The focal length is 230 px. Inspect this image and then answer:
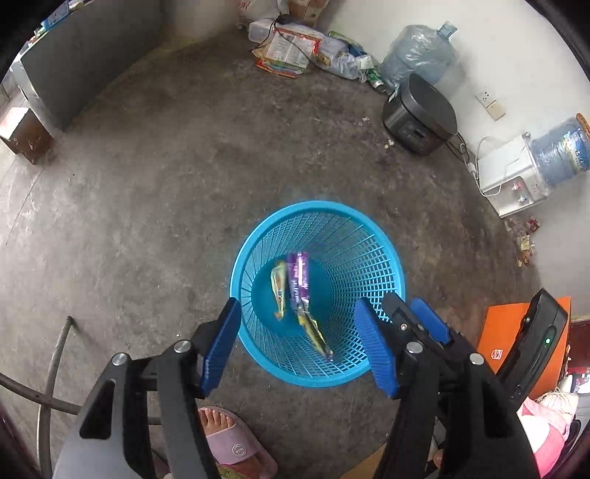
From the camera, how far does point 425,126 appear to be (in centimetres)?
54.4

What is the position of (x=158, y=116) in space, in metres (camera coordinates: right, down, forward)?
(-0.382, -0.369, 0.470)

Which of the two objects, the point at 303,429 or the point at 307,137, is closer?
the point at 303,429

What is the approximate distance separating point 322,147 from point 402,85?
15.11 inches

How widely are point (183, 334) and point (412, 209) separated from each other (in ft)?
2.29

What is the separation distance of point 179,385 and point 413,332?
0.09 meters

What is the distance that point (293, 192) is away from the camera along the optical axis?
0.53 m

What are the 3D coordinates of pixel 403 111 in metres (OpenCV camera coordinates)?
(0.337, -0.431, 0.555)

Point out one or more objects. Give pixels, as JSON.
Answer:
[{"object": "blue basket", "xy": [258, 236]}]

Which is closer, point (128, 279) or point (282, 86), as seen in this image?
point (128, 279)

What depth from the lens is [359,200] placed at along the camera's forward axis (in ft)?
1.89

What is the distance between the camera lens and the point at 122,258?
0.39 metres

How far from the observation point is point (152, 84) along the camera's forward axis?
0.48 meters

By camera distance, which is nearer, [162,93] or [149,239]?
[149,239]

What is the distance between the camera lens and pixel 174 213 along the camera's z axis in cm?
44.0

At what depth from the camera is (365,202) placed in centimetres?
57.9

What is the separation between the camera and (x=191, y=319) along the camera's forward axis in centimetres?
40.5

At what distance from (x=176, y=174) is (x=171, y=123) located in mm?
175
